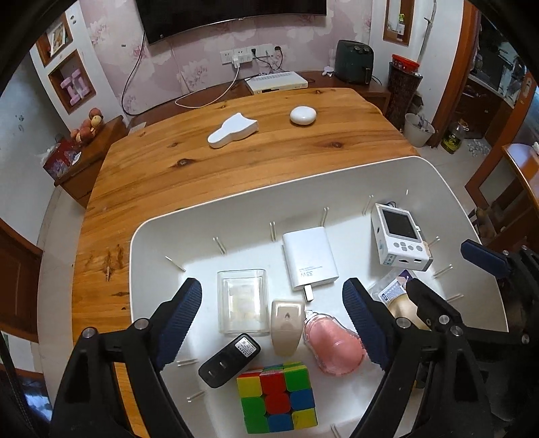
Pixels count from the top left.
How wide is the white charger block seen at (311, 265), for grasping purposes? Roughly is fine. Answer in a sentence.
To grasp the white charger block seen at (311, 265), the gripper must open about 5cm.

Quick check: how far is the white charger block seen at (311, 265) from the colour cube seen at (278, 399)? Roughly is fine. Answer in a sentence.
The straight-line distance between the white charger block seen at (311, 265) and the colour cube seen at (278, 399) is 12cm.

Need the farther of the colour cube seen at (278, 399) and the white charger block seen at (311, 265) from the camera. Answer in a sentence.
Between the colour cube seen at (278, 399) and the white charger block seen at (311, 265), the more distant from the lens is the white charger block.

